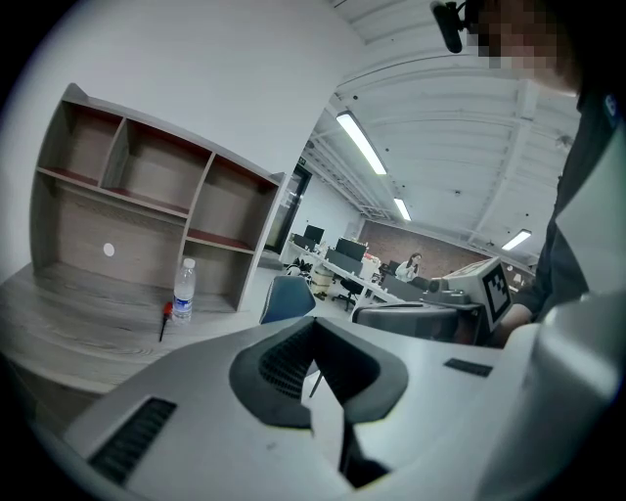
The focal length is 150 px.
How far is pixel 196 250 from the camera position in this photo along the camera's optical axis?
1.609 ft

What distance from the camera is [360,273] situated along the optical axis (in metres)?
2.32

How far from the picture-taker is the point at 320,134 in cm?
200.4

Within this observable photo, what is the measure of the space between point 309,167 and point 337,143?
4.347ft

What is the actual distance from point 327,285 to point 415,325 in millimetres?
3164

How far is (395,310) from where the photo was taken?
0.416 ft

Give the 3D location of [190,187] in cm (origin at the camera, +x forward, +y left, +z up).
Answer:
(40.3, 42.8, 21.7)

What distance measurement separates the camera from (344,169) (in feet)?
9.64

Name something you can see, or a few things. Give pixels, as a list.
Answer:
- screwdriver (166,315)

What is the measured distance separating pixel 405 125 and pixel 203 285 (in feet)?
8.25

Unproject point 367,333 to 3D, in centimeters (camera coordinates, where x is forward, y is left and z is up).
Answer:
(7.4, -3.1, -4.7)

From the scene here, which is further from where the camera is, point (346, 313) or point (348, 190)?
point (348, 190)

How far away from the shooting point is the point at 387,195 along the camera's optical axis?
3.39m

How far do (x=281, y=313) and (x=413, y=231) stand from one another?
4875mm

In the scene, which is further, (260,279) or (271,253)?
(271,253)

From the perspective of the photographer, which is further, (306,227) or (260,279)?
(306,227)

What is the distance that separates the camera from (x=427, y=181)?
2.17 metres

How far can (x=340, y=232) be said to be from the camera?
485.5cm
